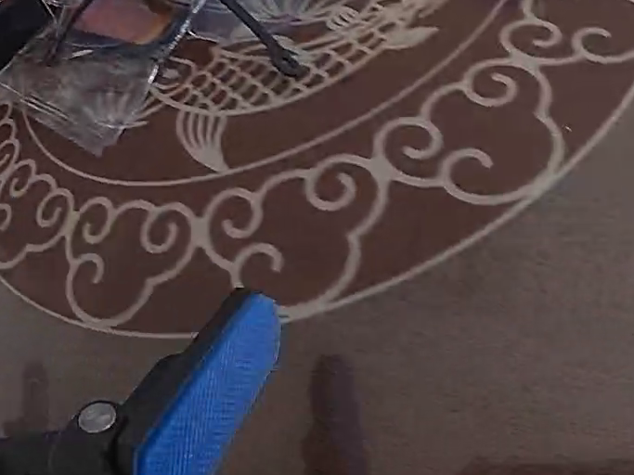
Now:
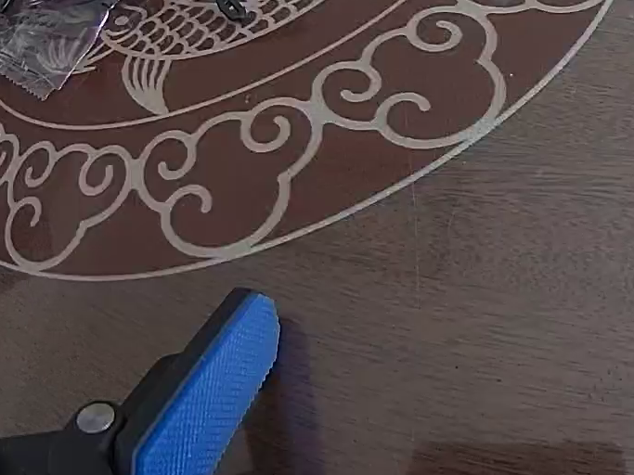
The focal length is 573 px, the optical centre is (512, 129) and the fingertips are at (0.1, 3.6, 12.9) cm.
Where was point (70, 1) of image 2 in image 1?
[115, 53]
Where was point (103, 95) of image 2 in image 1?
[158, 150]
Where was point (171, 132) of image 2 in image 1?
[233, 189]
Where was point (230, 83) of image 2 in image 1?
[290, 139]
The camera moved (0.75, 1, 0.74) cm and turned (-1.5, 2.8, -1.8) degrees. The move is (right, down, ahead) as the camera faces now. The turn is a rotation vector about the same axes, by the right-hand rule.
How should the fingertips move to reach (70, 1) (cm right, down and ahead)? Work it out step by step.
In image 1: (115, 53)
Lens distortion: too large to triangulate
Depth by eye ≈ 16.7 cm
Right of the camera ≈ -17.0 cm
Down from the camera ≈ -4.9 cm
From the fingertips = (right, down, depth) - fingertips = (-17.0, -4.9, 16.7) - (0.1, 3.6, 12.9) = (-17.1, -8.5, 3.8) cm
Is that point where the fingertips would close? no
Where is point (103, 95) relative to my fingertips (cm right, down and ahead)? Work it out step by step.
In image 1: (158, 150)
Lens distortion: too large to triangulate
Depth by eye ≈ 15.2 cm
Right of the camera ≈ -13.4 cm
Down from the camera ≈ -1.1 cm
From the fingertips = (right, down, depth) - fingertips = (-13.4, -1.1, 15.2) - (0.1, 3.6, 12.9) = (-13.5, -4.7, 2.3) cm
Is that point where the fingertips would close? no
